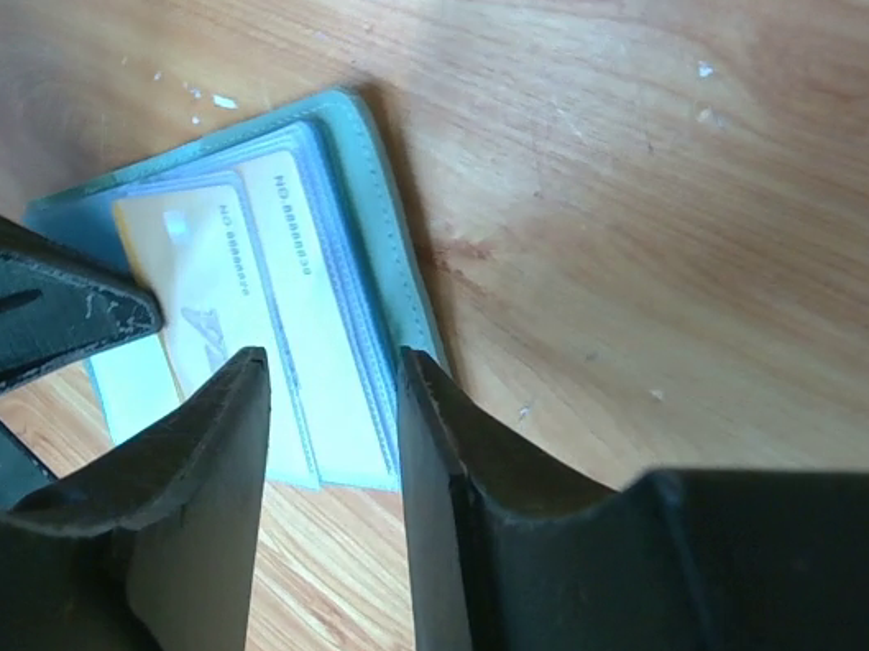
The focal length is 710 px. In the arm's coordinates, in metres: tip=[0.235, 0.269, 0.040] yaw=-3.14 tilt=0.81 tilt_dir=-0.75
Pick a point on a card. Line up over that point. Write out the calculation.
Card: pixel (335, 406)
Spot straight below the gripper: (393, 324)
Gap right in the picture ≈ -0.014 m
Gap up in the picture ≈ -0.025 m
Picture right, in the arm's axes = (cos(yaw), sin(yaw)) = (cos(-3.14), sin(-3.14)) = (-1.000, -0.002)
Picture up, in the arm's axes = (-sin(yaw), cos(yaw)) = (0.002, -1.000)
Move = gap right × picture right + gap up × picture up = -0.014 × (-1.000, -0.002) + (-0.025) × (0.002, -1.000) = (0.014, 0.025) m
Goal = tip + move = (0.235, 0.269) + (0.014, 0.025) = (0.249, 0.294) m
Distance to move = √(0.014² + 0.025²) = 0.029 m
Lined up to begin with (within 0.02 m)? 0.029 ≥ 0.02, so no
